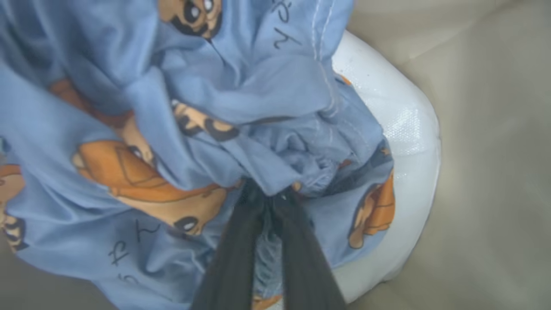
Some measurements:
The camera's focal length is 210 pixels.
How far from the camera would you say the spot at <447, 107> is? I need it in centimeters. A rough figure will do. -> 25
Along the viewing direction, how far away is the spot at <455, 244>? I need it in centimeters. A rough figure will do. -> 26
The spot at <479, 64> closer than 32cm to the lens? -> yes
I need to know which of the spot at <442, 57> and the spot at <440, 237> is farther from the camera. -> spot at <440, 237>
If you measured straight from the spot at <440, 237> to the spot at <442, 57> with a ruler, what would you get? I need it in centimeters. A rough figure will do. -> 22
At what distance from the camera does the spot at <470, 61> appear? I need it in centimeters. A rough figure will do. -> 20
